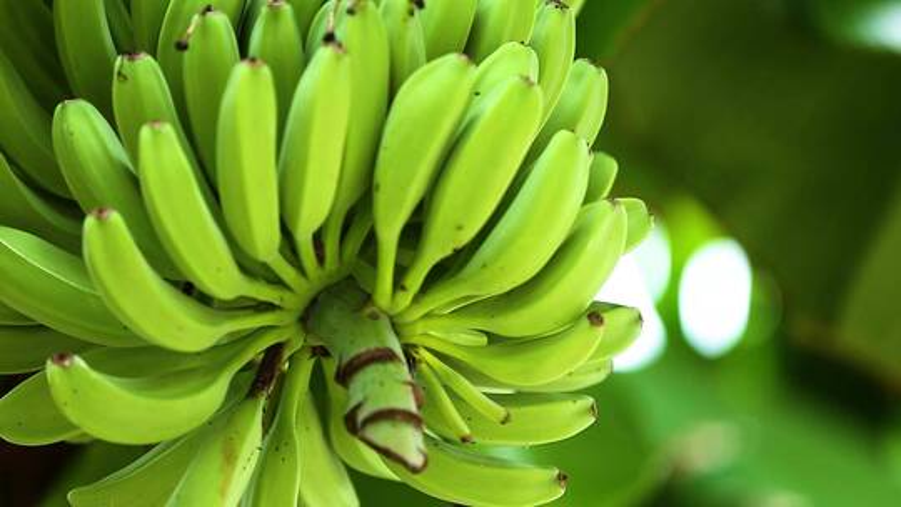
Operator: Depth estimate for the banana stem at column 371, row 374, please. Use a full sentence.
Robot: The photo places the banana stem at column 371, row 374 at a depth of 111.2 cm.
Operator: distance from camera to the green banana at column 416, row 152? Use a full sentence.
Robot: The scene depth at the green banana at column 416, row 152 is 113.5 cm.
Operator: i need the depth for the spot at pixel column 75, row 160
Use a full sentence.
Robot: The spot at pixel column 75, row 160 is at a depth of 114.9 cm.
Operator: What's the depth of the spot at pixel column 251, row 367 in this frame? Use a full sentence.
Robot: The camera's distance to the spot at pixel column 251, row 367 comes out to 122.6 cm.
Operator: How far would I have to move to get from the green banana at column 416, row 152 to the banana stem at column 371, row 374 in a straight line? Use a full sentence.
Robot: The real-world distance between the green banana at column 416, row 152 and the banana stem at column 371, row 374 is approximately 12.4 cm.
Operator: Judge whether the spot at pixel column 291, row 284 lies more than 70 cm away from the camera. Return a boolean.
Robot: True
